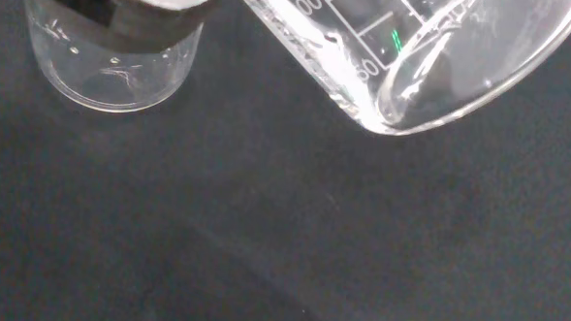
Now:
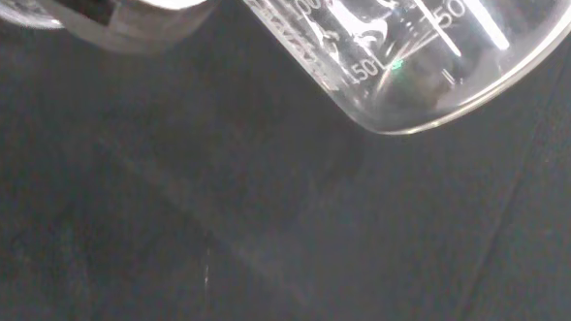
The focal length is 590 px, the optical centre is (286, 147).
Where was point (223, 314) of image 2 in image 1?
out of view
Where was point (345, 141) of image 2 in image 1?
[463, 197]
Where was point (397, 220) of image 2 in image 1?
[551, 287]
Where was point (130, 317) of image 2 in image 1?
out of view
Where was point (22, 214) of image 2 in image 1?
[103, 298]
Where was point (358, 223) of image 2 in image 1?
[497, 293]
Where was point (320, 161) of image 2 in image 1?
[434, 222]
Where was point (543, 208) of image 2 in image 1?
out of view
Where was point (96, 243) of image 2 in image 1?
out of view
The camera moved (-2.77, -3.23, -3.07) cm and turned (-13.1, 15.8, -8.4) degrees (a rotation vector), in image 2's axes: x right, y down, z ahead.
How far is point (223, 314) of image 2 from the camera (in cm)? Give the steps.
Same point in image 1: out of view, so can't triangulate
Estimated depth ≈ 26.7 cm
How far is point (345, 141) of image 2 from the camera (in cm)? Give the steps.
Same point in image 1: (463, 197)
Lens distortion: small
Without the rotation = (463, 197) rotated by (13.1, -15.8, 8.4) degrees = (296, 75)
Disparity in y = 75 − 141 = -66 px
Pixels from centre = 75 − 147 = -72 px
Depth = (focal length × move down − pixels from centre × move ahead) ÷ disparity = (590 × (-3.23) − (-72) × (-3.07)) ÷ (-66) = (-1905.7 − 221.04) ÷ (-66) = -2126.74 ÷ (-66) = 32.2 cm
